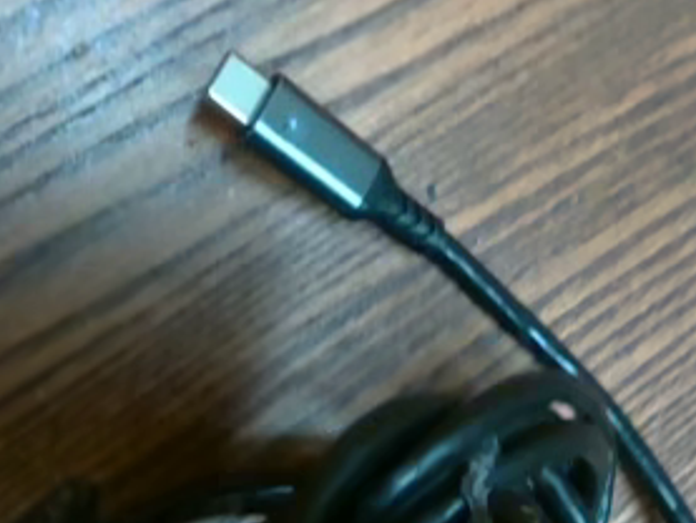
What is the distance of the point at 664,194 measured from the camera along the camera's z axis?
14.7 cm

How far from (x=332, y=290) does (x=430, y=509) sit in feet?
0.12

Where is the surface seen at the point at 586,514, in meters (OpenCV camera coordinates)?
(0.035, 0.037, 0.123)

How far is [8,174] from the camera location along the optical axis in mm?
113

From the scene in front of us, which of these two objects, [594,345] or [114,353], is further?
[594,345]

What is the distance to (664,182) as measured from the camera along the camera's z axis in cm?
14.7

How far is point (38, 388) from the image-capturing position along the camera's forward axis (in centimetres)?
11.5

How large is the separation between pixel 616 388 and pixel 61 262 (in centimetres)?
9.5

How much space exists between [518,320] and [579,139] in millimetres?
33

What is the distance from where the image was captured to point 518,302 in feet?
0.45

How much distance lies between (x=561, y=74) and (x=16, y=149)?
8.9 cm

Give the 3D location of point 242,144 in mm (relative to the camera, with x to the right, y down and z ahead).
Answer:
(-16, -18, 123)

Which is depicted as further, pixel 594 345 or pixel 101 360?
pixel 594 345

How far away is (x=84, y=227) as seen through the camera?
0.382ft

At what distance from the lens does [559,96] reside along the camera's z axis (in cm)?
14.0

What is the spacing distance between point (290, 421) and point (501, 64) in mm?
68

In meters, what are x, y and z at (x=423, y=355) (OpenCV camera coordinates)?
(0.012, 0.015, 0.134)

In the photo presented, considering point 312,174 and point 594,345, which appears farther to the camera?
point 594,345

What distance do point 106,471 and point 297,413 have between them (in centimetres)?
3.0

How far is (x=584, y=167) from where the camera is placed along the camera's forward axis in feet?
0.47

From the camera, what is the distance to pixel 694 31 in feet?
0.49
